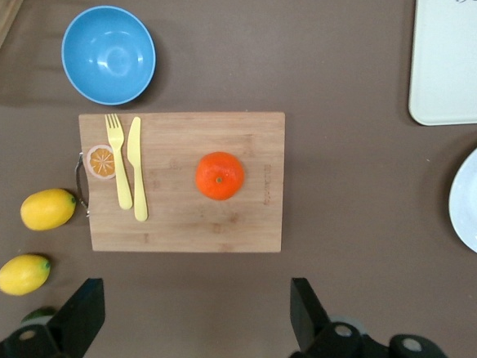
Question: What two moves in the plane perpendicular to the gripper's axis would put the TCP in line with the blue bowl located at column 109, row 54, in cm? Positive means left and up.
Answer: [16, 20]

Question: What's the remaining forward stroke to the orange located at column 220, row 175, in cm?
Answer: 30

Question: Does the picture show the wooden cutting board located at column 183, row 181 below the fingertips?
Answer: No.

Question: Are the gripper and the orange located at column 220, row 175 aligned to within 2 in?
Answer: Yes.

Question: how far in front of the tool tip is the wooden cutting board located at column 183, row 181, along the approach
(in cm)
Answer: 36

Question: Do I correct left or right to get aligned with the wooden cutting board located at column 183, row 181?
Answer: left

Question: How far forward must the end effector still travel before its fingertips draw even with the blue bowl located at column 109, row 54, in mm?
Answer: 338

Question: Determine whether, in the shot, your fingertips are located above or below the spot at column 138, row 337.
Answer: Above.

